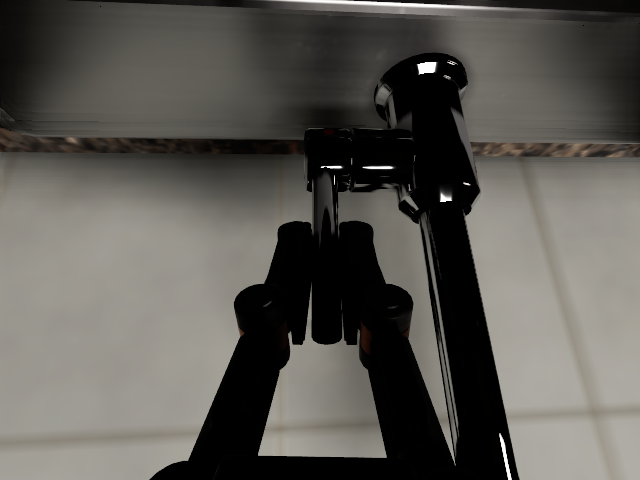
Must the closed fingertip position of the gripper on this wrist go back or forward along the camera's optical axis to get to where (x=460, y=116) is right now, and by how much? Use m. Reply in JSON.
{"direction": "forward", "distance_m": 0.046}

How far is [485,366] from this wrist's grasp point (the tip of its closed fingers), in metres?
0.079

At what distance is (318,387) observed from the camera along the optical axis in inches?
8.53

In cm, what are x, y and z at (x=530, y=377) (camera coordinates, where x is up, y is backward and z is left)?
(-9.0, -22.8, -13.8)

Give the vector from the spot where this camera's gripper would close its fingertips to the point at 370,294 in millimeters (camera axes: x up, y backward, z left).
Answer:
(-6, 34, -13)

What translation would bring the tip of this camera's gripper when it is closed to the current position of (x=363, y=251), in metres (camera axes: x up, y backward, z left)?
(0.006, 0.014, -0.013)

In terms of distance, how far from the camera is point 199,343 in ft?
0.726

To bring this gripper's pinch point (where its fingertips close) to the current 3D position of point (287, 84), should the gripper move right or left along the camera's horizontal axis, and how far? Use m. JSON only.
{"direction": "left", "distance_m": 0.021}

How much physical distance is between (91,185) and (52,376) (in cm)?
13.1

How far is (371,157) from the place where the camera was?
0.565ft

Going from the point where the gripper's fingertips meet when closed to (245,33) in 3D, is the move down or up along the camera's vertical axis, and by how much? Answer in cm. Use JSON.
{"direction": "up", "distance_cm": 11.2}

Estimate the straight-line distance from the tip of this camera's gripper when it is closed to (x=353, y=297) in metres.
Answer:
0.032

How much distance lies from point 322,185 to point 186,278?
12.9 centimetres

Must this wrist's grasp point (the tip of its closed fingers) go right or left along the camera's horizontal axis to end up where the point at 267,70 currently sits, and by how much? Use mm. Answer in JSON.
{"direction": "left", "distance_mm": 31}

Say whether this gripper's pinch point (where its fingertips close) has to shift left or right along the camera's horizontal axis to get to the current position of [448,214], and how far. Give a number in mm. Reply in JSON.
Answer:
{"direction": "right", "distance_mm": 60}

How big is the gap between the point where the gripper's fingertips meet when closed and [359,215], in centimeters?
13.2

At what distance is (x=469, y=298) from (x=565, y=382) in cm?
13.9

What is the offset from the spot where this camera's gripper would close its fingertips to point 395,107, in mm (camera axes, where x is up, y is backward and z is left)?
(84, -57, -40)

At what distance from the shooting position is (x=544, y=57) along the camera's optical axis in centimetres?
19.0

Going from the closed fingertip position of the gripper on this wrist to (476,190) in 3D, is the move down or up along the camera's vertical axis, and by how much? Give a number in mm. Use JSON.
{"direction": "up", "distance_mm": 35}
